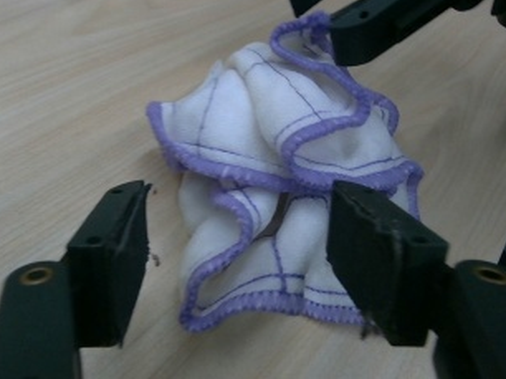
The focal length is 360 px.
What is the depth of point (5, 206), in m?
0.138
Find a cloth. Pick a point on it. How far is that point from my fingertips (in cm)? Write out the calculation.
Where the fingertips would meet: pixel (240, 204), depth ≈ 11.4 cm
Cloth: pixel (278, 128), depth ≈ 11.9 cm
Forward = object depth − fingertip depth = 11.9 − 11.4 = 0.5 cm
Right of the fingertips ≈ 1.3 cm
Down from the fingertips ≈ -2.5 cm
Total distance = √(forward² + right² + down²) = √(0.5² + 1.3² + (-2.5)²) = 2.9 cm
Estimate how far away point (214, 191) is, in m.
0.133
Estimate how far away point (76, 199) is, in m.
0.146
